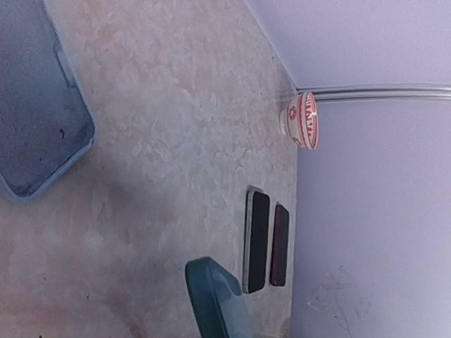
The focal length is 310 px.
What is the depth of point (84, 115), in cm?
17.0
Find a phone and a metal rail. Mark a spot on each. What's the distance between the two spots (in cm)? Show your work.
Phone: at (258, 205), depth ≈ 45.1 cm
Metal rail: at (404, 91), depth ≈ 68.9 cm
Offset in the image plane ≈ 47.3 cm
Depth offset = 68.9 − 45.1 = 23.8 cm
Total distance = √(offset in the image plane² + depth offset²) = √(47.3² + 23.8²) = 53.0 cm
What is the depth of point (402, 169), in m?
0.693
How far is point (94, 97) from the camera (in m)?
0.181
